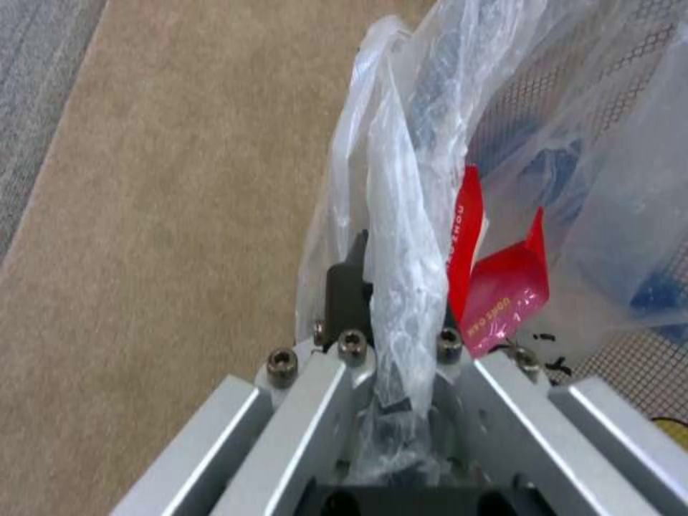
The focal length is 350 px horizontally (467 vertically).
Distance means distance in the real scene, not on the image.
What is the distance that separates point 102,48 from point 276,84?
284 mm

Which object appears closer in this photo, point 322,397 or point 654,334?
point 322,397

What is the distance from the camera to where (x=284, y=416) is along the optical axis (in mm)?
75

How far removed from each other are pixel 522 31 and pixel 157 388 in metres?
0.429

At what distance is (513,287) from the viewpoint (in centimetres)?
21.1

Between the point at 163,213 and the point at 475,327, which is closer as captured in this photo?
the point at 475,327

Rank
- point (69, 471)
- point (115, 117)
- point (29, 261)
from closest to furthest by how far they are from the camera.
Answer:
1. point (69, 471)
2. point (29, 261)
3. point (115, 117)

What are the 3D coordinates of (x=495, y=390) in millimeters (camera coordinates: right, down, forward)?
(35, 23, 80)

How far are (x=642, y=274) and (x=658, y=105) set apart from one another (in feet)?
0.237

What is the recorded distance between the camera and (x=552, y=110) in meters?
0.176

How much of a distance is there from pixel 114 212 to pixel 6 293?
13.4 cm

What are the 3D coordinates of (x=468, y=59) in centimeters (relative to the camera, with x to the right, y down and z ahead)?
(3.8, -4.6, 10.6)

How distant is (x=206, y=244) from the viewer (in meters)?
0.468

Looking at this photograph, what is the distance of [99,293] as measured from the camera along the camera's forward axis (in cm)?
42.4

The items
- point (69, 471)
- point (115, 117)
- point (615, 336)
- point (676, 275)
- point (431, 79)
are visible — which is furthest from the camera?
point (115, 117)

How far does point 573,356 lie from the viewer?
22.9cm

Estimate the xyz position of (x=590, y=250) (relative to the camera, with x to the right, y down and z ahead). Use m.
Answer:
(0.150, -0.003, 0.207)

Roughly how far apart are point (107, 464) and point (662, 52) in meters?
0.502

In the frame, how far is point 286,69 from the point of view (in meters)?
0.606

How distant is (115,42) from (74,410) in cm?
44.7

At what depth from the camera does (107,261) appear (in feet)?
1.442

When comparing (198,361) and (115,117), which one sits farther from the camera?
(115,117)

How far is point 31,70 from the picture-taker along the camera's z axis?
1.728ft
